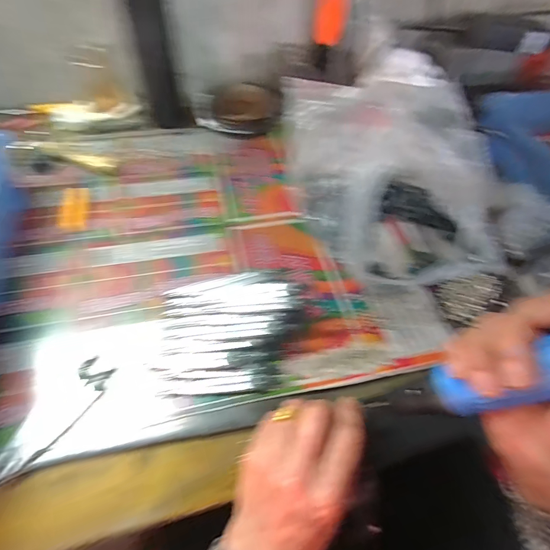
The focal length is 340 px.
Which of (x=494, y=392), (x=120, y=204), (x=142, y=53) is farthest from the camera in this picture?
(x=142, y=53)

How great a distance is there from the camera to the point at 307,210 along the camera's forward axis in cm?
44.8

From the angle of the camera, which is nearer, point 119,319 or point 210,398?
point 210,398

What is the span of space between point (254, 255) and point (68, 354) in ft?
0.72

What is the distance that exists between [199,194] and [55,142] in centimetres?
26.0

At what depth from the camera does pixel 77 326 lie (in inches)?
13.38

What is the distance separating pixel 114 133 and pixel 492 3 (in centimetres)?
64.6

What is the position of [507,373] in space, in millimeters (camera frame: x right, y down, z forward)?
(123, 52, 180)

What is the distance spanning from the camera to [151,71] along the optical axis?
51.1cm

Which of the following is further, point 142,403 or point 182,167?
point 182,167

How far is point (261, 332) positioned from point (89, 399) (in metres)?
0.16

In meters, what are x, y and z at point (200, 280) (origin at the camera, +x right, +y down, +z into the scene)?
(-0.085, 0.006, 0.383)

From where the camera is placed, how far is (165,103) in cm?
54.0

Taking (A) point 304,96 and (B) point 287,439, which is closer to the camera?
(B) point 287,439

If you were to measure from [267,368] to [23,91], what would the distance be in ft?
2.18

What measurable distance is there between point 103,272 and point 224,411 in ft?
0.70

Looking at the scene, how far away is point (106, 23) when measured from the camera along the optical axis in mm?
487

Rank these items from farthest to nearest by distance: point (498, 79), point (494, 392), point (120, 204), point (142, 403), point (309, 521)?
point (498, 79)
point (120, 204)
point (142, 403)
point (309, 521)
point (494, 392)

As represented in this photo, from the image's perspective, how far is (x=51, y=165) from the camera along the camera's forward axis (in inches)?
18.69

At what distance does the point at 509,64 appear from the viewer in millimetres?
605

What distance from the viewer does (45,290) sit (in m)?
0.36

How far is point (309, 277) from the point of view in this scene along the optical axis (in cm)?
40.1

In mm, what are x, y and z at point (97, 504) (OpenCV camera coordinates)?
(-135, 175, 257)
